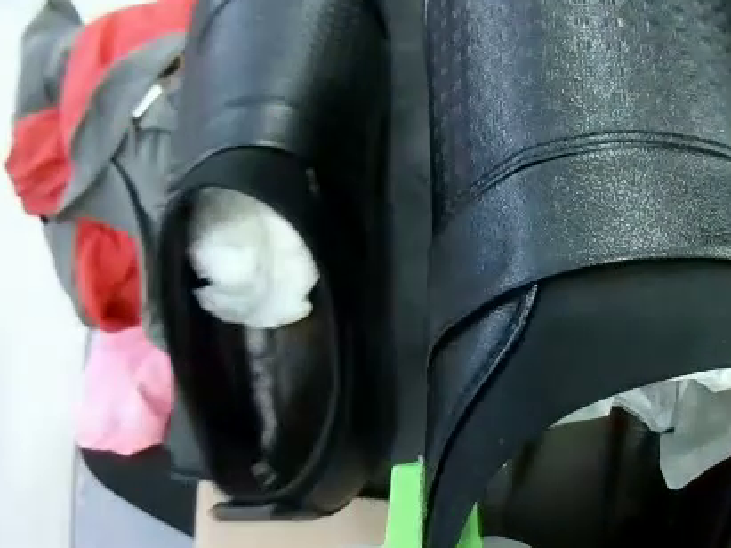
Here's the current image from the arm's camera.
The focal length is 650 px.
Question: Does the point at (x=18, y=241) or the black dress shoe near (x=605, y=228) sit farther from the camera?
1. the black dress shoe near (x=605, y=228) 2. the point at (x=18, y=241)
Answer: 2

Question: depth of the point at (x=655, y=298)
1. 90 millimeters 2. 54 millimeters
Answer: 1

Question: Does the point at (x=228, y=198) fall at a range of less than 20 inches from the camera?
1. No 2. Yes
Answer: 2

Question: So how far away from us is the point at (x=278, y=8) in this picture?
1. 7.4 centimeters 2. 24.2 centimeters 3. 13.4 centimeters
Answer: 2

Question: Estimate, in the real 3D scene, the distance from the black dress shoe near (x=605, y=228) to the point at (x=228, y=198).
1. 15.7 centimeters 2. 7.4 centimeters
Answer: 1

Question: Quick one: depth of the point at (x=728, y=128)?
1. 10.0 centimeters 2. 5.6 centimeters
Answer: 1

